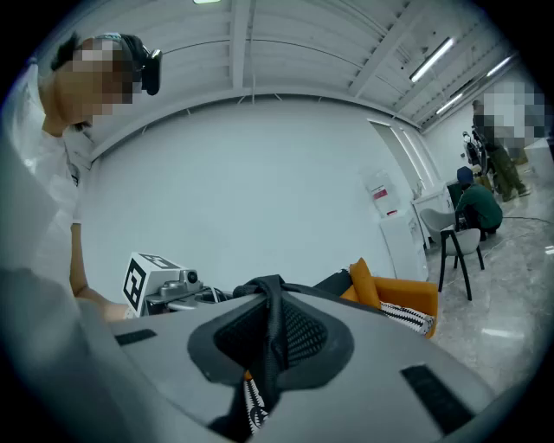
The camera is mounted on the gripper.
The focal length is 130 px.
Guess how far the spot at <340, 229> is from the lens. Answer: 105.3 cm
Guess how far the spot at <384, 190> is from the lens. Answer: 100.3 cm
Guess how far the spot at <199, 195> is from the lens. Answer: 88.8 cm
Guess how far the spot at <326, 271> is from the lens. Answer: 95.2 cm
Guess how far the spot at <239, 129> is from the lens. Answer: 108.7 cm
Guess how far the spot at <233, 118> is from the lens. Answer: 110.9 cm
